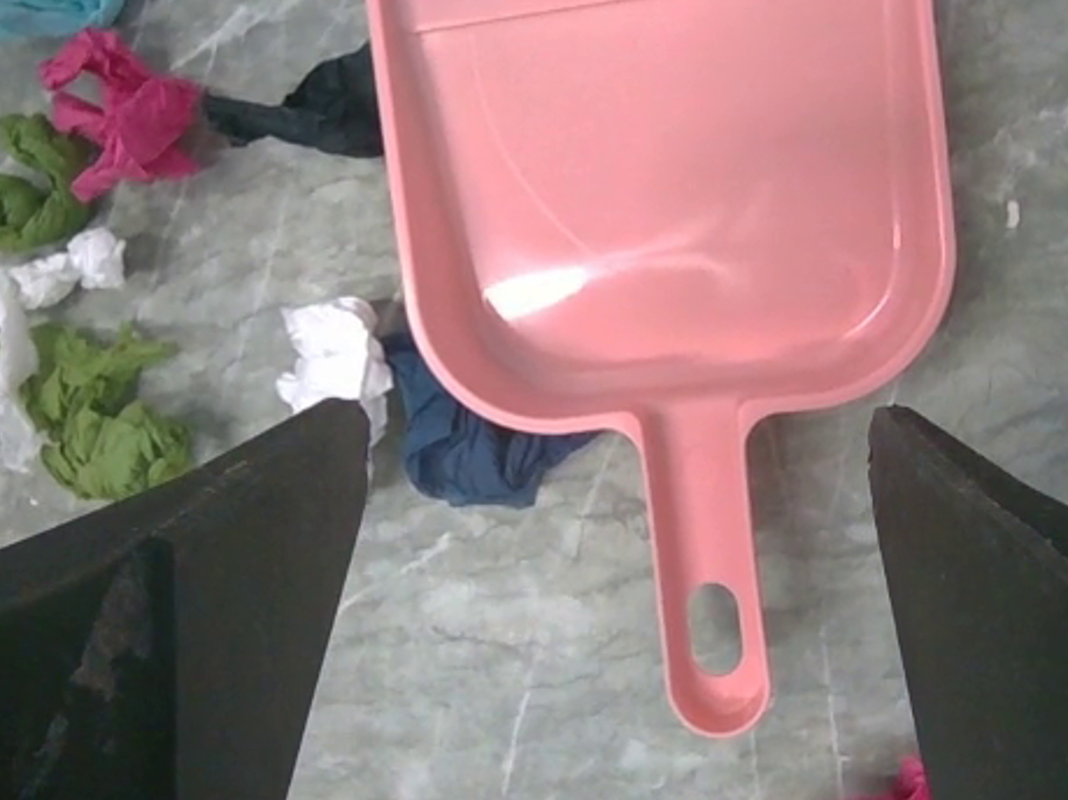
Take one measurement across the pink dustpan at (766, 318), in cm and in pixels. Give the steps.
Actual span ≈ 13.1 cm
Opposite edges: (432, 365), (953, 292)
Span in pixels = √((953 − 432)² + (365 − 292)²) = 526 px
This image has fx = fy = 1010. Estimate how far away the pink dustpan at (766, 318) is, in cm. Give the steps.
Depth = focal length × actual span / span in pixels = 1010 × 13.1 / 526 = 25.2 cm
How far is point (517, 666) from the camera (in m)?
0.291
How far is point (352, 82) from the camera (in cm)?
28.5
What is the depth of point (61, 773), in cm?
7.4
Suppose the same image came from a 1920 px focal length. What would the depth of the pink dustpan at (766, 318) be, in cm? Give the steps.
Depth = focal length × actual span / span in pixels = 1920 × 13.1 / 526 = 47.8 cm
